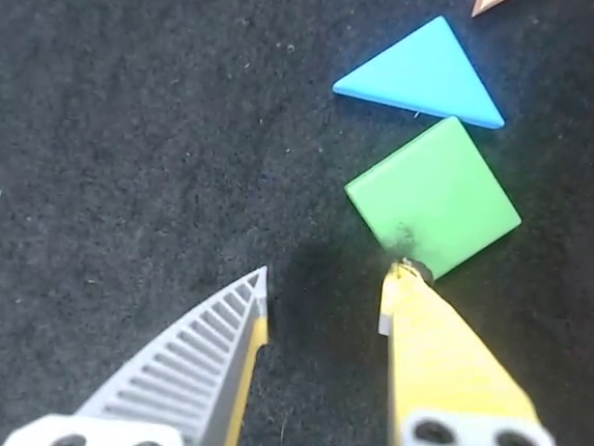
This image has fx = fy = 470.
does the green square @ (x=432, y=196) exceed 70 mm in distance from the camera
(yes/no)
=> Yes
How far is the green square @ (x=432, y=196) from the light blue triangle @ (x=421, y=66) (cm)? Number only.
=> 3.5
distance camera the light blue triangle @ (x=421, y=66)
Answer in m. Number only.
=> 0.126
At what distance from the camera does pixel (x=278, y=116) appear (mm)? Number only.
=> 131
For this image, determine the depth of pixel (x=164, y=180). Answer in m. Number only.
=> 0.133
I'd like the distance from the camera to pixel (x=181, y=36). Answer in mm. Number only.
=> 129
